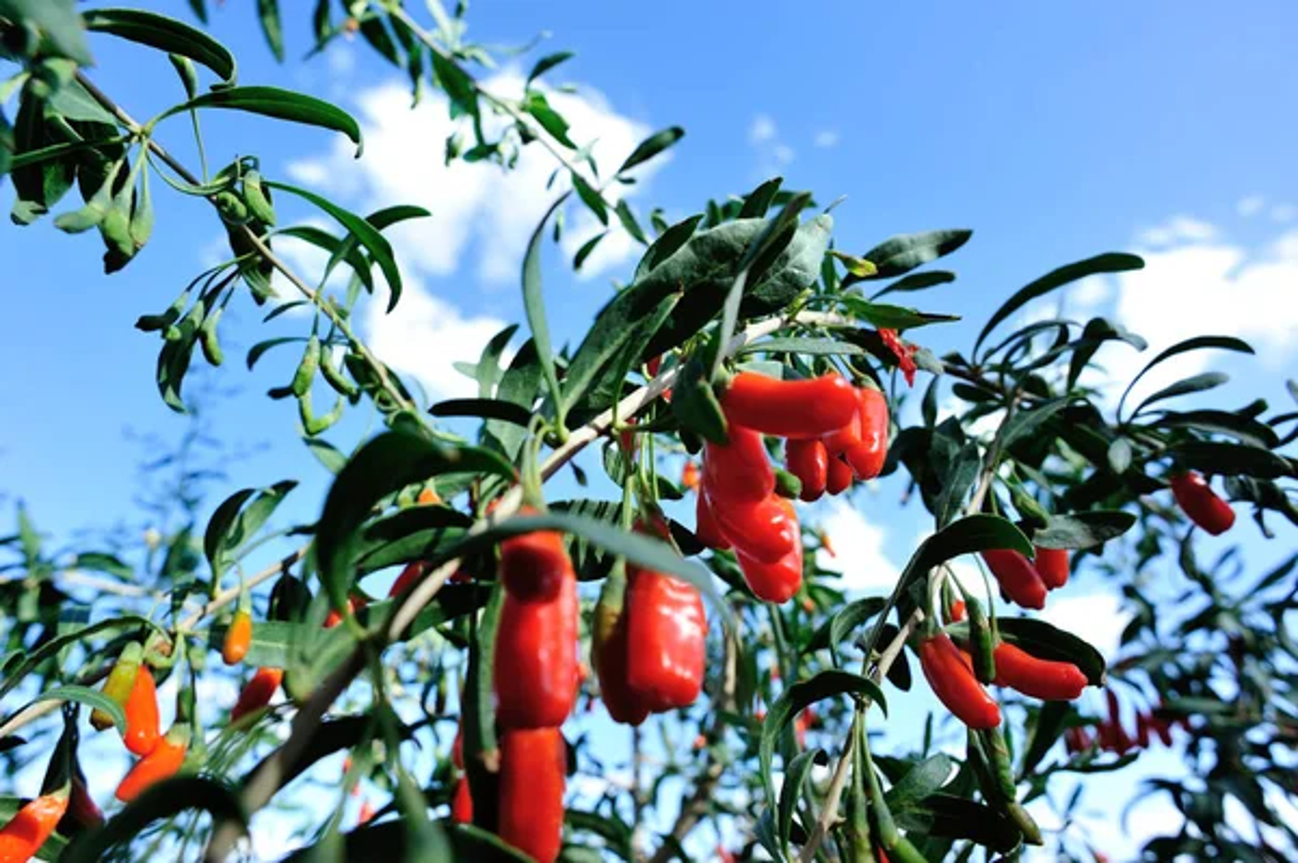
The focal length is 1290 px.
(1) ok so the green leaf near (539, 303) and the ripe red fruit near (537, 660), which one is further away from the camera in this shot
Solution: That would be the green leaf.
